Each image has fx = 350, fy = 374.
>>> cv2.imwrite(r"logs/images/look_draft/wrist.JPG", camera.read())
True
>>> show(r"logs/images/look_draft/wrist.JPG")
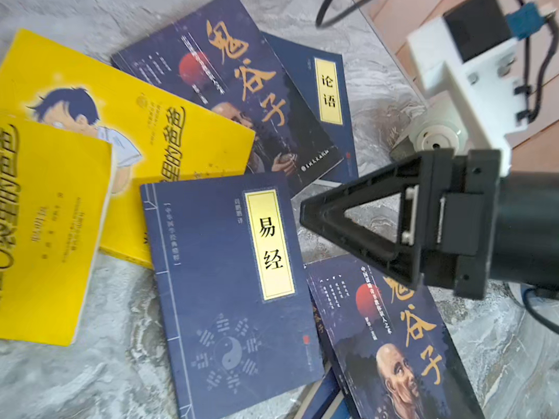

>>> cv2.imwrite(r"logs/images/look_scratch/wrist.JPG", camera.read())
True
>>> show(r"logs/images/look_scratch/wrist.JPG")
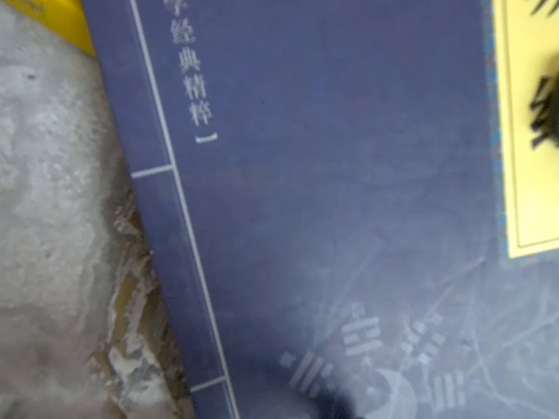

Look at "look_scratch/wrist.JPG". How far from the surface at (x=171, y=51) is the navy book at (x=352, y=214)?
The distance of the navy book at (x=352, y=214) from the surface at (x=171, y=51) is about 5.2 centimetres.
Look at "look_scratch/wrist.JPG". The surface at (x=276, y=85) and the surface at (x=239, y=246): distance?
The surface at (x=276, y=85) and the surface at (x=239, y=246) sit about 3.5 centimetres from each other.
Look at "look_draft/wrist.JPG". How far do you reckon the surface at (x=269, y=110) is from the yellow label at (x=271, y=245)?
The segment joining the surface at (x=269, y=110) and the yellow label at (x=271, y=245) has a length of 13.8 centimetres.
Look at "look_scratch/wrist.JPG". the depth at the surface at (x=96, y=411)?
The camera is separated from the surface at (x=96, y=411) by 8.0 centimetres.
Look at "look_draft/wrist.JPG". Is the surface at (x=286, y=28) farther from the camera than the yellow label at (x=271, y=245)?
yes
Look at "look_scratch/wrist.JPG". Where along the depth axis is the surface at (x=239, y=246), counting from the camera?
The scene depth at the surface at (x=239, y=246) is 8.2 centimetres.
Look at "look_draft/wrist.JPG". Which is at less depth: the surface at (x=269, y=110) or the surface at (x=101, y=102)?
In the depth comparison of the surface at (x=269, y=110) and the surface at (x=101, y=102), the closer one is the surface at (x=101, y=102).
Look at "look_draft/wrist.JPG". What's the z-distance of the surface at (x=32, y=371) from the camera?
The estimated depth of the surface at (x=32, y=371) from the camera is 23.5 centimetres.
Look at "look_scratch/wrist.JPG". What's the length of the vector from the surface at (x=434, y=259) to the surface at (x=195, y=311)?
The Euclidean distance from the surface at (x=434, y=259) to the surface at (x=195, y=311) measures 6.0 centimetres.
